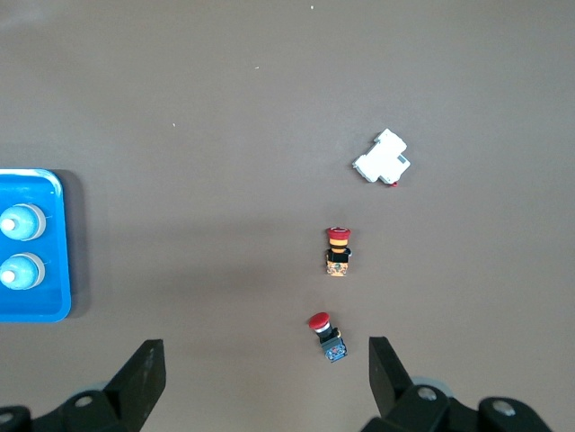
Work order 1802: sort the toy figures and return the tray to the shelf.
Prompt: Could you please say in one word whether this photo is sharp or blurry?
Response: Sharp

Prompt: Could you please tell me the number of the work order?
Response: The work order number is 1802.

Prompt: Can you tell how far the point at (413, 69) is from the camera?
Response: 22.0in

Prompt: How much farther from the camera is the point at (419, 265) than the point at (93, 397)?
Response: 19.3in

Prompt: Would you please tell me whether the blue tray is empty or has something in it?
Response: It has something in it

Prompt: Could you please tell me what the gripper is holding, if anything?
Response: The gripper isn't holding anything.

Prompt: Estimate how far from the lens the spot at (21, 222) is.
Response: 22.5in

